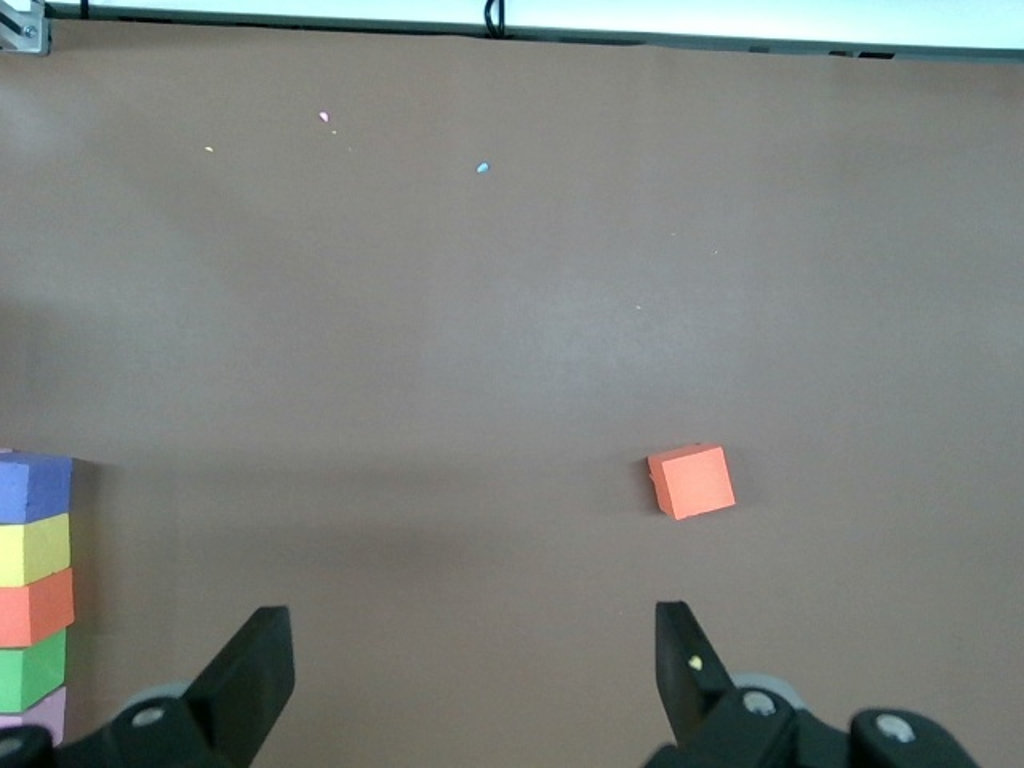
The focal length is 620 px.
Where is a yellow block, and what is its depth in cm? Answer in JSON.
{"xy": [37, 548], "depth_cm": 60.3}
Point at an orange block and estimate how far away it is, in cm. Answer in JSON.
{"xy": [692, 476], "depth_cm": 60.5}
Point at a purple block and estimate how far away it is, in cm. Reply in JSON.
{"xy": [34, 480], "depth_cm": 60.2}
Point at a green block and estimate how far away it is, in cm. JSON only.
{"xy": [29, 671], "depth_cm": 60.0}
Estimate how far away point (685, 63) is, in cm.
66.3
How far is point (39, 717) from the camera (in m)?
0.615
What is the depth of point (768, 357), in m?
0.665
